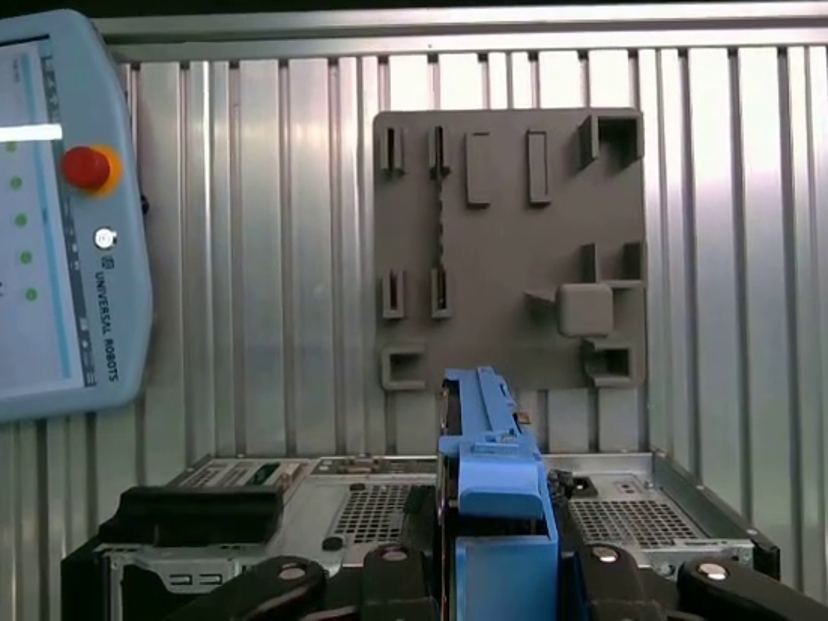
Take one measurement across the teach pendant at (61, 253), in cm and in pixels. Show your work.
Physical span ≈ 29.3 cm
Edge pixels: (61, 11), (61, 414)
Span in the image = 414 − 11 = 403 px
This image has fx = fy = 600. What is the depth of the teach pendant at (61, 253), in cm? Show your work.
Distance = focal length × physical span ÷ span in the image = 600 × 29.3 ÷ 403 = 43.6 cm
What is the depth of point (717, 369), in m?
0.465
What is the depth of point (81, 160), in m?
0.407
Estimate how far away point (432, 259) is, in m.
0.457
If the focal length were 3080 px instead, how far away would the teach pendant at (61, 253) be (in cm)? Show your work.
Distance = focal length × physical span ÷ span in the image = 3080 × 29.3 ÷ 403 = 223.9 cm
